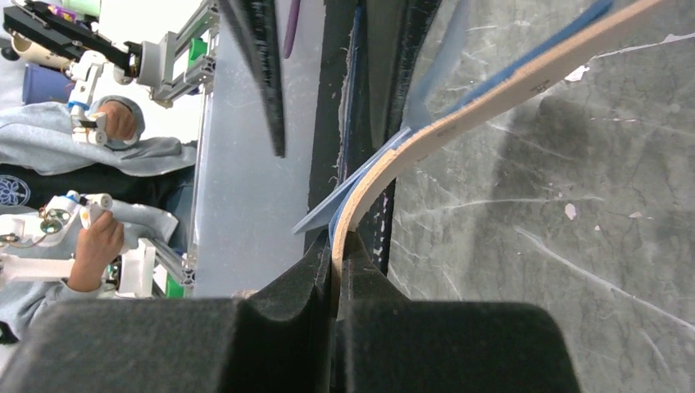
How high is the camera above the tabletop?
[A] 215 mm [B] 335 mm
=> [A]
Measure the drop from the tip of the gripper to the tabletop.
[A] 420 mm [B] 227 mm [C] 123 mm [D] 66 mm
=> [C]
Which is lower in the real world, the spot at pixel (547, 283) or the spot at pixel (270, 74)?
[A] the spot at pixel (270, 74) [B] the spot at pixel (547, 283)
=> [B]
